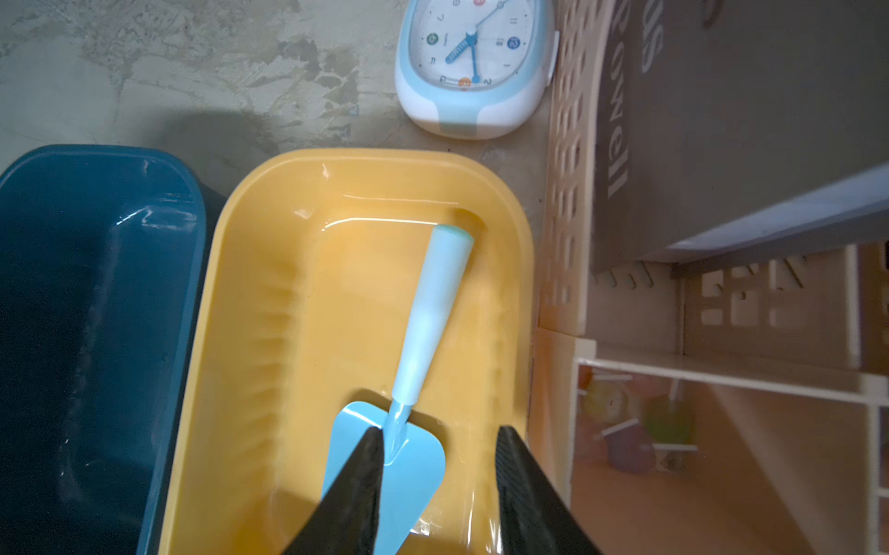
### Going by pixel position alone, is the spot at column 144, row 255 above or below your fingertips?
above

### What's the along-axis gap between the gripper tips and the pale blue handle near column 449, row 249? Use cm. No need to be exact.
11 centimetres

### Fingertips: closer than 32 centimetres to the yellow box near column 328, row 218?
yes

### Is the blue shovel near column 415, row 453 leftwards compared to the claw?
yes

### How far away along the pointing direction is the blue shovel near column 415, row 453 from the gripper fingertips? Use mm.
62 millimetres

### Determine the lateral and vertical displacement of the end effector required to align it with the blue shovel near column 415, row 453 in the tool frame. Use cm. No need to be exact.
left by 2 centimetres, down by 9 centimetres

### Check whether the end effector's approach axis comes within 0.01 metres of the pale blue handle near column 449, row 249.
no

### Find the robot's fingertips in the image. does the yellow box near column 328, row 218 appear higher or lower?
higher

